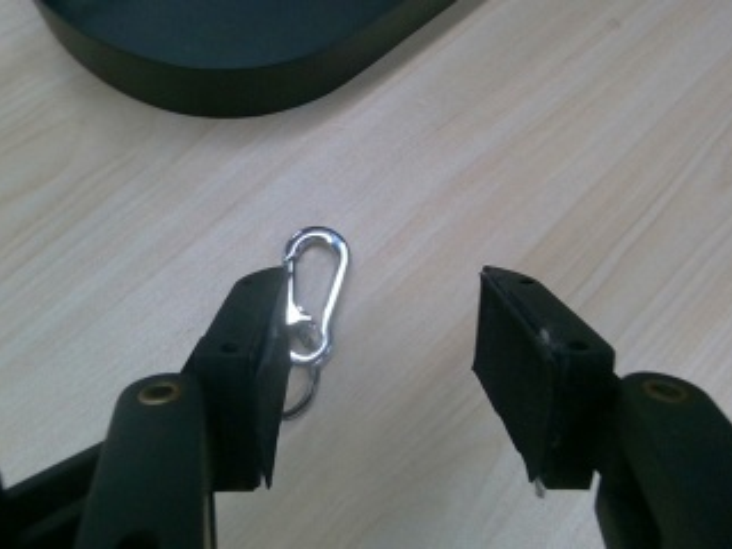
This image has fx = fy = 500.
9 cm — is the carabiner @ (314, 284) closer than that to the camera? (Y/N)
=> N.
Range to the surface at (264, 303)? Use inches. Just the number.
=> 3.5
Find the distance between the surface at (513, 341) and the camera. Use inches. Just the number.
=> 3.4
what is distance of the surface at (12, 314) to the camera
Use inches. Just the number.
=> 6.0
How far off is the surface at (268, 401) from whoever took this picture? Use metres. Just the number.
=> 0.081
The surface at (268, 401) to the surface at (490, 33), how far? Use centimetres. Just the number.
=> 18.8
